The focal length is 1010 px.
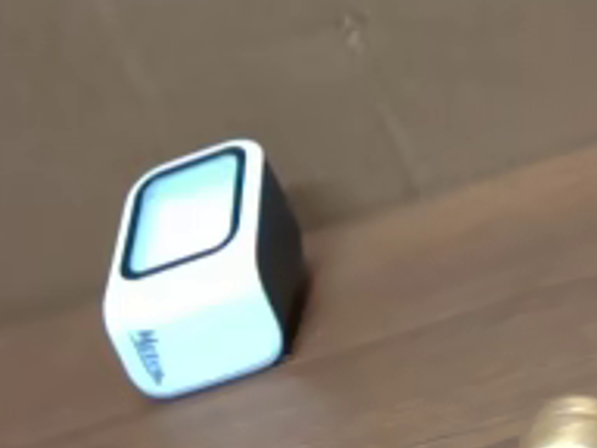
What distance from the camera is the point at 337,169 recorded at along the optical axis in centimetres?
68.4

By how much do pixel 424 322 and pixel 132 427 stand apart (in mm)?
167

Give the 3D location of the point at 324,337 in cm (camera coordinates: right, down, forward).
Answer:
(1.7, 6.1, 55.8)

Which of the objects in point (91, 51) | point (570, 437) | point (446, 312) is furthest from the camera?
point (91, 51)

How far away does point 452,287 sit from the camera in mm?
542

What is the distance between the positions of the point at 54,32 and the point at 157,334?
237 mm

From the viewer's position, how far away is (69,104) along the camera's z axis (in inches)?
28.11

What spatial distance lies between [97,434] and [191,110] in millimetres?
221

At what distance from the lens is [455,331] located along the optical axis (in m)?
0.502

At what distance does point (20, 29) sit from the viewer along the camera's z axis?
2.283 feet

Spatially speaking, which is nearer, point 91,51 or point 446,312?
point 446,312

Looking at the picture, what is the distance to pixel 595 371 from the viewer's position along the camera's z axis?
1.382 feet

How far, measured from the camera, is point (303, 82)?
2.167ft

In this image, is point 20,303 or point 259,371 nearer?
point 259,371

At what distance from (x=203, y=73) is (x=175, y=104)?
31 millimetres

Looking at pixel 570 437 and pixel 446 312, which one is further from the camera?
pixel 446 312

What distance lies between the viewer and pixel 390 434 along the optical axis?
45.6 cm

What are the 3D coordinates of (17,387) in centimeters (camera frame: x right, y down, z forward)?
(-17.0, 10.1, 68.8)

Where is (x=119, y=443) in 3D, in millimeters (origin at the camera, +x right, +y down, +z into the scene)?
(-88, 113, 563)

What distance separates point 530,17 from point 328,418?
27.3cm

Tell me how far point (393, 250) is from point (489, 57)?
134 millimetres

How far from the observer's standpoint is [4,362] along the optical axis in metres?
0.734

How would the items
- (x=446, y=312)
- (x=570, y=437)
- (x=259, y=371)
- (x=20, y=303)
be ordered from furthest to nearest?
(x=20, y=303)
(x=259, y=371)
(x=446, y=312)
(x=570, y=437)
